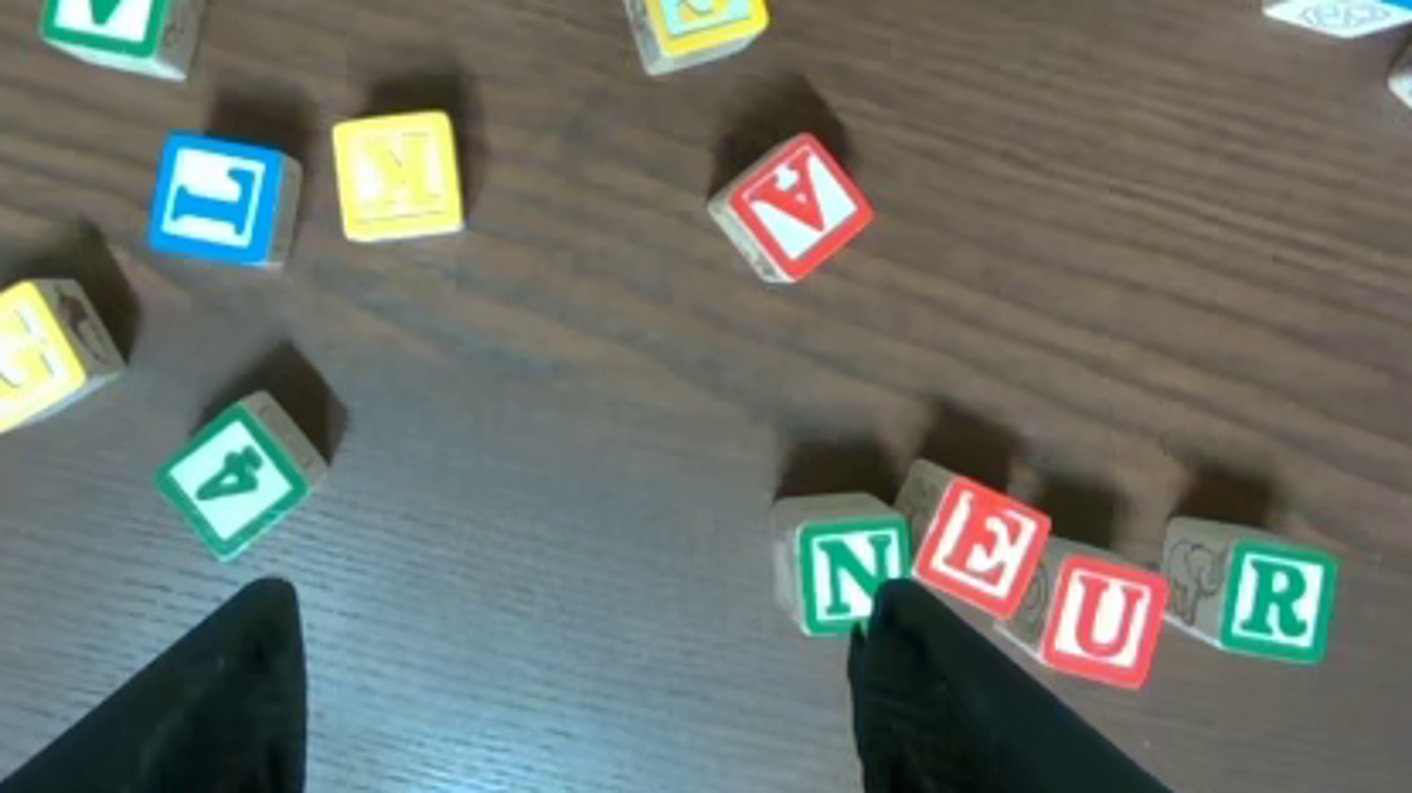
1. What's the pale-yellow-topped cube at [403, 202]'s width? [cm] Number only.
2.9
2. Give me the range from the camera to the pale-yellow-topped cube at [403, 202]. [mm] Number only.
283
